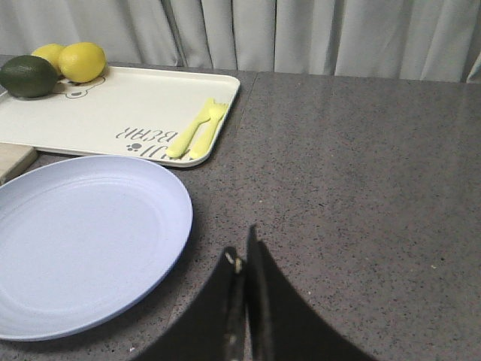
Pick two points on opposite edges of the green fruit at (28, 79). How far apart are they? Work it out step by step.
Actual size ≈ 6.6 cm
Opposite edges: (28, 55), (28, 97)
Apparent size = 97 − 55 = 42 px
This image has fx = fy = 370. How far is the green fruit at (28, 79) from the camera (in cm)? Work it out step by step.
Distance = focal length × actual size / apparent size = 370 × 6.6 / 42 = 58.1 cm
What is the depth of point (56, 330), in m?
0.29
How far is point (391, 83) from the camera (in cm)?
65.7
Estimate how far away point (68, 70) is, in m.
0.63
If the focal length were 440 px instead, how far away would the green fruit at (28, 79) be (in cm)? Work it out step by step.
Distance = focal length × actual size / apparent size = 440 × 6.6 / 42 = 69.1 cm
